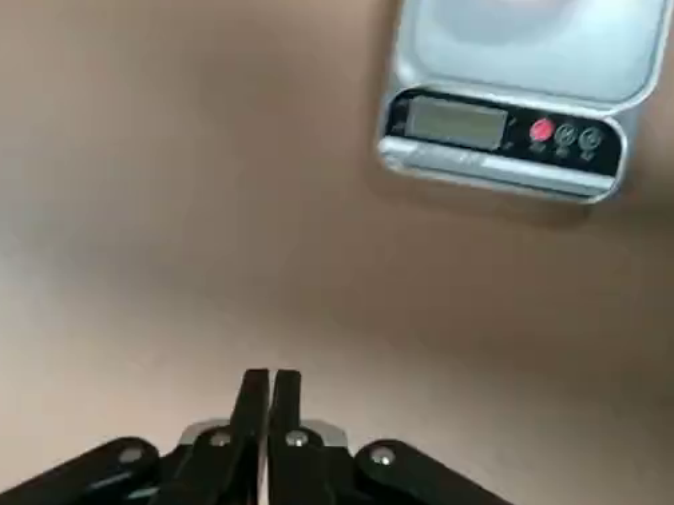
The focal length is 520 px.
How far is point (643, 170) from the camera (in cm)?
32.5
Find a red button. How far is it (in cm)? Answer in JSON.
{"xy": [542, 131], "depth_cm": 30.7}
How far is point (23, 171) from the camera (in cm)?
35.1
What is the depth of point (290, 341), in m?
0.348
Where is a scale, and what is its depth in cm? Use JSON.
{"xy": [527, 60], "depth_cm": 29.0}
